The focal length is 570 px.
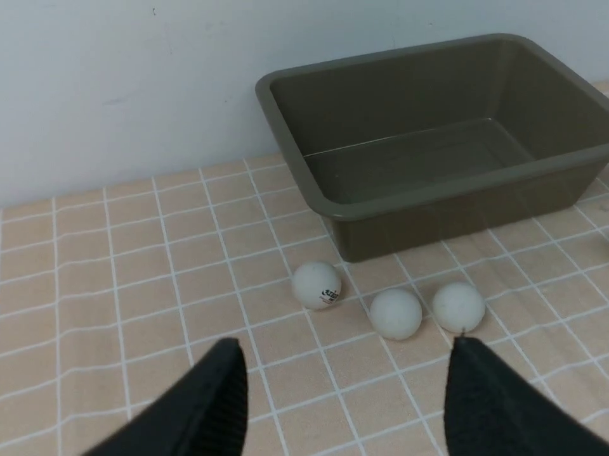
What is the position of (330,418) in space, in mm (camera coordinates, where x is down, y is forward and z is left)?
(135, 402, -18)

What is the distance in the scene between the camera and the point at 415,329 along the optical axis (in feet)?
1.412

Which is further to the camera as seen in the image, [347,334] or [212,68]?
[212,68]

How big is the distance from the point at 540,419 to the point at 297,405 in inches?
13.64

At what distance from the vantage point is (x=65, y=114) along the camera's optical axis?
1.794 ft

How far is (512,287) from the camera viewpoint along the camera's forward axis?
0.481m

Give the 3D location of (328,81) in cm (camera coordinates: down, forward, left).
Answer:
(-15.0, 58.5, -2.4)

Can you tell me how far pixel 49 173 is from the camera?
58.2 centimetres

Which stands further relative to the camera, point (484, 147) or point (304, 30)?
point (484, 147)

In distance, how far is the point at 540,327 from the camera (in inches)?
17.69

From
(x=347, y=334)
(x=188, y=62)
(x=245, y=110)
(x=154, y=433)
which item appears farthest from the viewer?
(x=245, y=110)

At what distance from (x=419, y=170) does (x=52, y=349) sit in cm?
38.0

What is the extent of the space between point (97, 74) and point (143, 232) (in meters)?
0.148

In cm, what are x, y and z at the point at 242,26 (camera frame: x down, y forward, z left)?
(-18.8, 54.1, 5.7)

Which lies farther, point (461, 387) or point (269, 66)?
point (269, 66)

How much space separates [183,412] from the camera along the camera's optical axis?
0.086 metres

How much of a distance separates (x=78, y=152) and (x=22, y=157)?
0.049 metres

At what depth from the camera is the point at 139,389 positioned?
427 millimetres

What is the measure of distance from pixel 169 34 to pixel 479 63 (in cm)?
32.8

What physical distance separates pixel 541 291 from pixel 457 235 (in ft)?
0.291

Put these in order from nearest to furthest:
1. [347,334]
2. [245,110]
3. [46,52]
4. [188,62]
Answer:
[347,334], [46,52], [188,62], [245,110]

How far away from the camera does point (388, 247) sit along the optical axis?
19.71 inches

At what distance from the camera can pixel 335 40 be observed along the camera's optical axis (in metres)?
0.580
